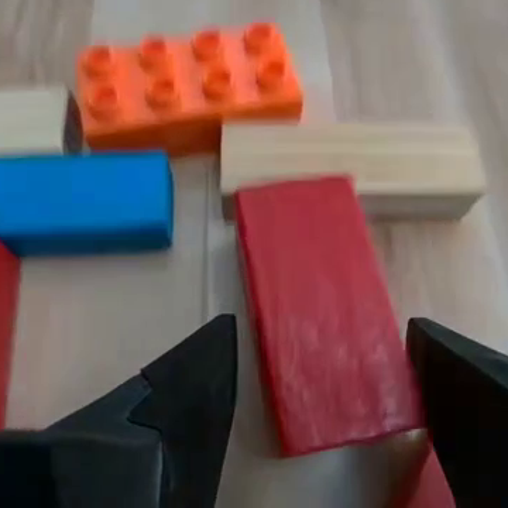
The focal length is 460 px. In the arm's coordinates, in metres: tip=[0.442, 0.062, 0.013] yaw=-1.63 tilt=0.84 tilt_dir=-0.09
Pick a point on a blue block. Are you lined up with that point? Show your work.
Blue block: at (59, 205)
Spot straight below the gripper: (326, 335)
Gap right in the picture: about -0.069 m
Gap up in the picture: about 0.033 m
Picture right, in the arm's axes = (cos(yaw), sin(yaw)) = (cos(-1.63), sin(-1.63)) = (-0.059, -0.998)
Picture up, in the arm's axes = (-sin(yaw), cos(yaw)) = (0.998, -0.059)
Move = gap right * picture right + gap up * picture up = -0.069 * (-0.059, -0.998) + 0.033 * (0.998, -0.059) = (0.037, 0.067) m
Goal = tip + move = (0.442, 0.062) + (0.037, 0.067) = (0.479, 0.129) m
Length of the move = sqrt(0.037^2 + 0.067^2) = 0.077 m
Lined up (within 0.02 m)? 0.077 >= 0.02, so no
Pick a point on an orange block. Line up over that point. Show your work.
Orange block: at (167, 86)
Spot straight below the gripper: (326, 335)
Gap right in the picture: about -0.043 m
Gap up in the picture: about 0.070 m
Picture right, in the arm's axes = (cos(yaw), sin(yaw)) = (cos(-1.63), sin(-1.63)) = (-0.059, -0.998)
Picture up, in the arm's axes = (-sin(yaw), cos(yaw)) = (0.998, -0.059)
Move = gap right * picture right + gap up * picture up = -0.043 * (-0.059, -0.998) + 0.070 * (0.998, -0.059) = (0.072, 0.039) m
Goal = tip + move = (0.442, 0.062) + (0.072, 0.039) = (0.514, 0.101) m
Length of the move = sqrt(0.072^2 + 0.039^2) = 0.082 m
Lined up already (within 0.02 m)? 0.082 >= 0.02, so no
